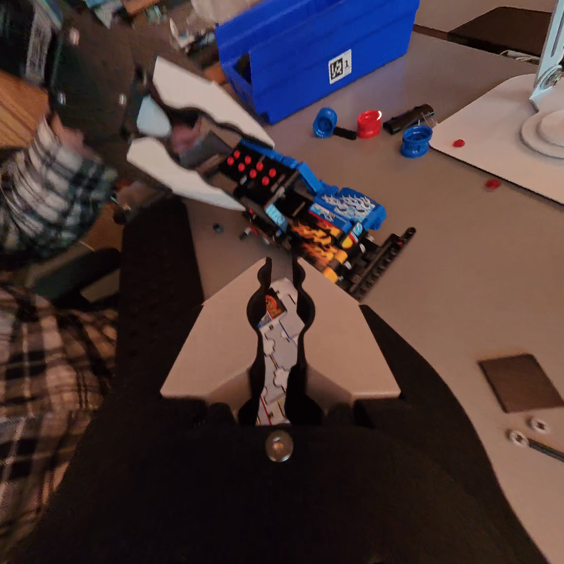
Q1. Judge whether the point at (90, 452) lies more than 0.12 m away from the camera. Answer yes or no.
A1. no

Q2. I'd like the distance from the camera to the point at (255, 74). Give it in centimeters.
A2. 33.9 cm

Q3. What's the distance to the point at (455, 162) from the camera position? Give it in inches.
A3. 10.3 in

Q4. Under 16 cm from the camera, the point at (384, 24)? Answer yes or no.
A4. no

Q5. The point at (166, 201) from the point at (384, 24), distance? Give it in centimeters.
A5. 42.4 cm

